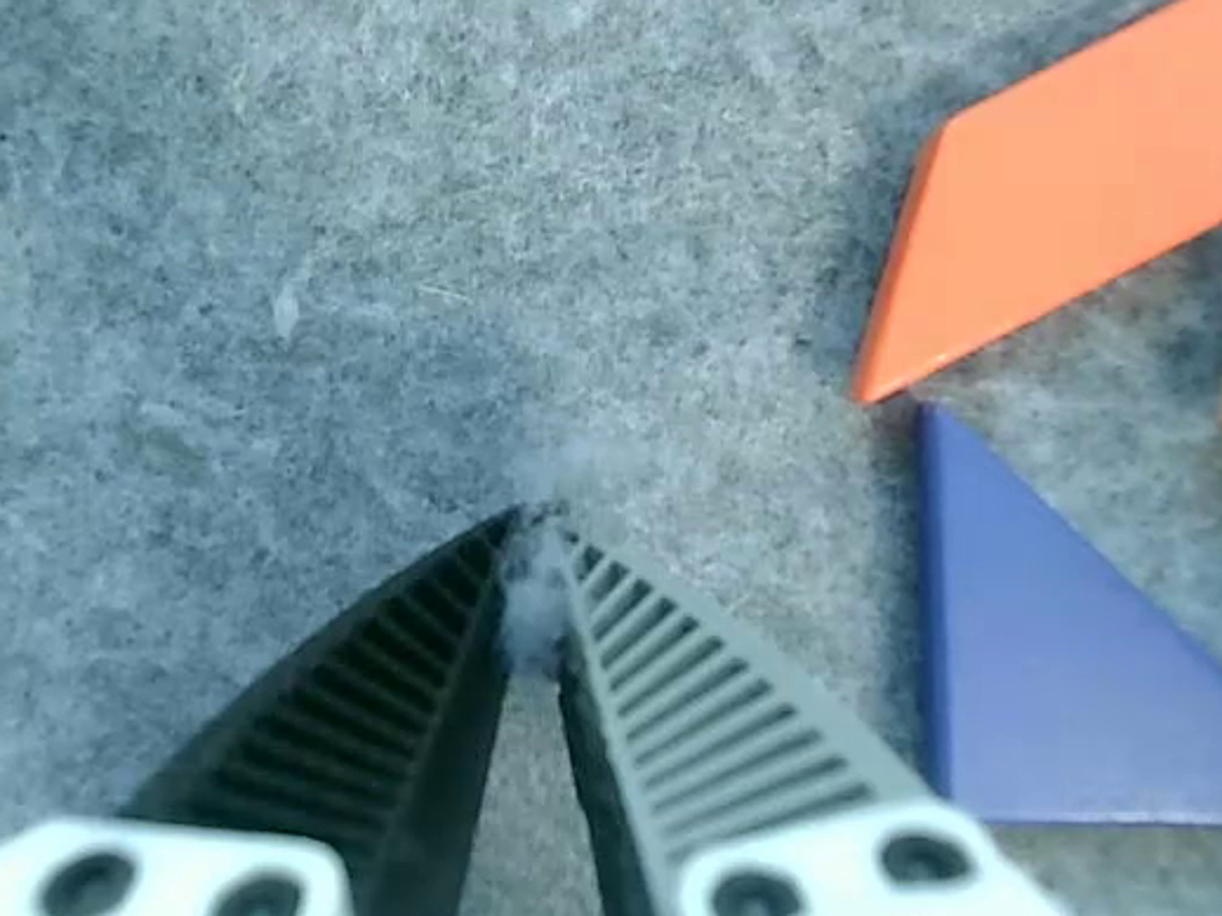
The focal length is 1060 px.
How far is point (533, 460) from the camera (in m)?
0.133
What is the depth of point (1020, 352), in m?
0.129
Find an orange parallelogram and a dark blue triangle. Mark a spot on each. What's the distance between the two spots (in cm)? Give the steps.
Orange parallelogram: at (1088, 163), depth: about 12.1 cm
Dark blue triangle: at (1065, 679), depth: about 11.7 cm
Offset in the image plane: about 5.7 cm
Depth offset = 12.1 - 11.7 = 0.4 cm
Total distance = sqrt(offset in the image plane^2 + depth offset^2) = sqrt(5.7^2 + 0.4^2) = 5.7 cm
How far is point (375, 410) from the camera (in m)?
0.135
